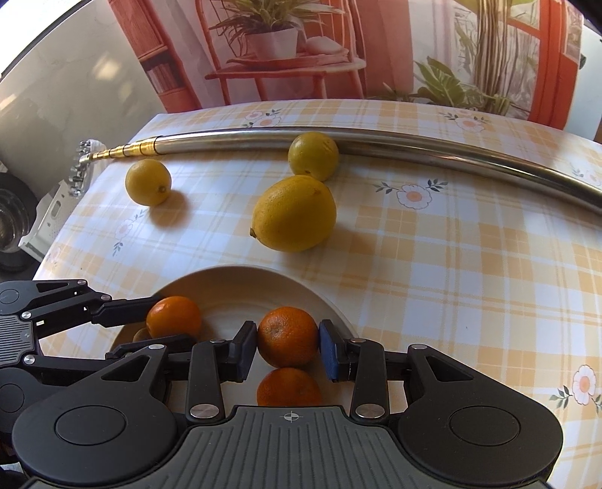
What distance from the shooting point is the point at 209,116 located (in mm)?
420

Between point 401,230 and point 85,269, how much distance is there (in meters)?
0.355

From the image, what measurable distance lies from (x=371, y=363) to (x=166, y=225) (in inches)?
10.57

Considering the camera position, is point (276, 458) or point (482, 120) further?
point (482, 120)

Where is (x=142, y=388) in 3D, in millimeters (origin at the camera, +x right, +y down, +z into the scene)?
(-37, 32, 60)

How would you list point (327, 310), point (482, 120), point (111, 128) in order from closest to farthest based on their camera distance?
point (327, 310), point (482, 120), point (111, 128)

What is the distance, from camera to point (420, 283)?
184mm

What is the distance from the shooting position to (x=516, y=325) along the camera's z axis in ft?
0.475

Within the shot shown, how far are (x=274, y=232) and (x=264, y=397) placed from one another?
4.34 inches

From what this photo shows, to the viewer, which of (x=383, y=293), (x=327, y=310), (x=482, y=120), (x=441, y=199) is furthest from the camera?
(x=482, y=120)

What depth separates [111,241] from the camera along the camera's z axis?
301 mm

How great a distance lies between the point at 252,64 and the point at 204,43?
0.162 meters

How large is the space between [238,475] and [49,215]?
126.1 cm

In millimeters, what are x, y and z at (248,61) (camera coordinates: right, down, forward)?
(-105, -539, 611)

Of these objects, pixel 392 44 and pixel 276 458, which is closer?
pixel 276 458

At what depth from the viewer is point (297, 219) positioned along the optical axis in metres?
0.186

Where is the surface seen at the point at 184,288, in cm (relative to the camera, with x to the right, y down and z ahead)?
(-7.8, 1.9, 20.2)

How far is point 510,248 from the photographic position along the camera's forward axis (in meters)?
0.174

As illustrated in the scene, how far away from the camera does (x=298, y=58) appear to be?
0.556 metres

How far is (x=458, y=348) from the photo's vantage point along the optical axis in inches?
6.01

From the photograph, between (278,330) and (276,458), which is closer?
(276,458)

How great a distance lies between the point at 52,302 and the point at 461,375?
0.753ft

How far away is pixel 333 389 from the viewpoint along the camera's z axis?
0.449 feet
